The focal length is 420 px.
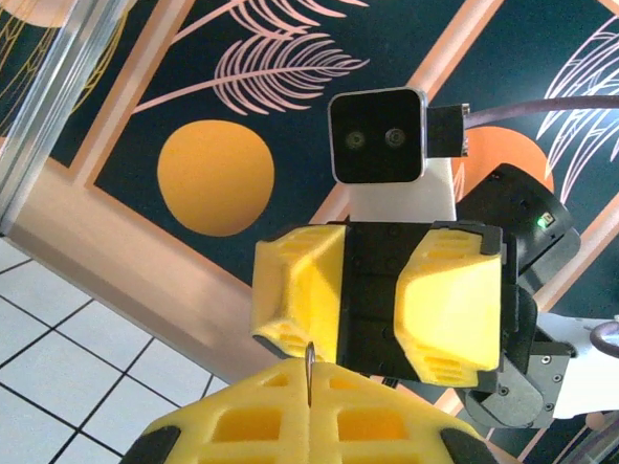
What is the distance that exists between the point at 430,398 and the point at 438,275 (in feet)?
2.198

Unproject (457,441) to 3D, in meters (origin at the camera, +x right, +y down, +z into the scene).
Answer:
(0.022, 0.031, 0.061)

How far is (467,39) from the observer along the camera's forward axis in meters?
0.572

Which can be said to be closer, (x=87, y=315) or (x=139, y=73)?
(x=87, y=315)

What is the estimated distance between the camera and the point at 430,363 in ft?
0.416

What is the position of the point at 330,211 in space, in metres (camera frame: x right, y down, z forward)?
(0.031, -0.032, 0.633)

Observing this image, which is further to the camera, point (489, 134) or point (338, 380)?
point (489, 134)

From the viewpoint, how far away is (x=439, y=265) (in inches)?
4.53

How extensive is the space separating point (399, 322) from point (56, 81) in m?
0.641

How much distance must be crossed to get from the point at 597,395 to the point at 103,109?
0.661m

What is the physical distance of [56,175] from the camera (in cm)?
62.6

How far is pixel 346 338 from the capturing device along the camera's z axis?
0.186m

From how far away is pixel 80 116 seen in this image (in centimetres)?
60.5

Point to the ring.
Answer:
(309,362)

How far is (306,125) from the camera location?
604mm

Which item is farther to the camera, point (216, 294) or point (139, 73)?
point (216, 294)

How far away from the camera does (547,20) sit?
1.851 feet

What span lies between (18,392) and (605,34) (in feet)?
2.707
